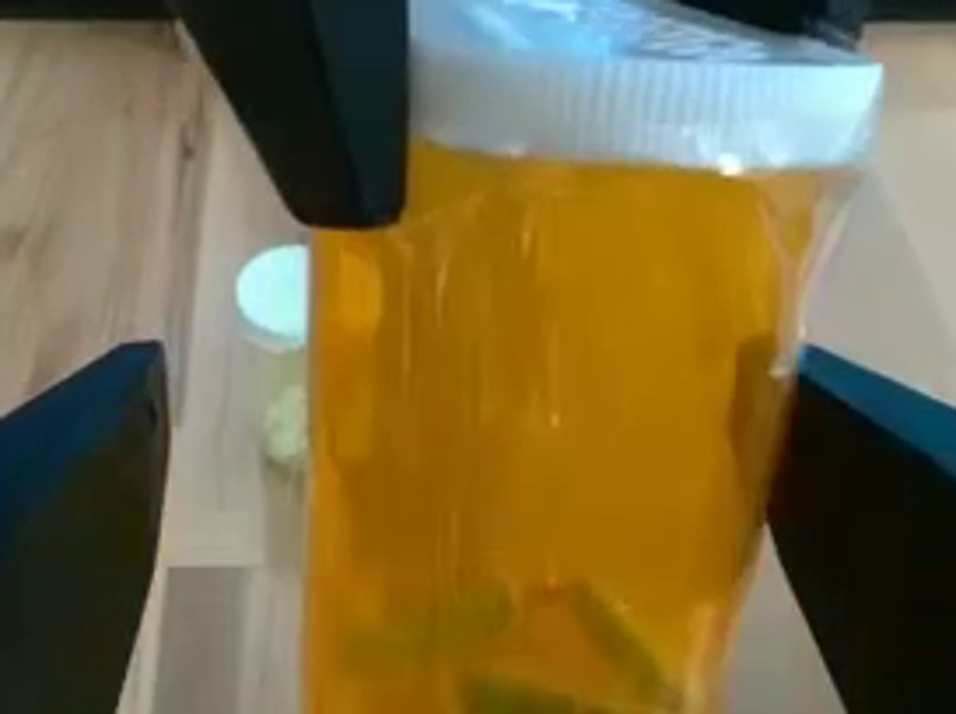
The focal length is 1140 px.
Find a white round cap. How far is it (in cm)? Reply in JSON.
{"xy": [572, 68], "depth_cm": 7.8}
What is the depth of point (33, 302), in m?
0.327
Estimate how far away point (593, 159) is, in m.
0.079
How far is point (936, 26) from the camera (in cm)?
42.7
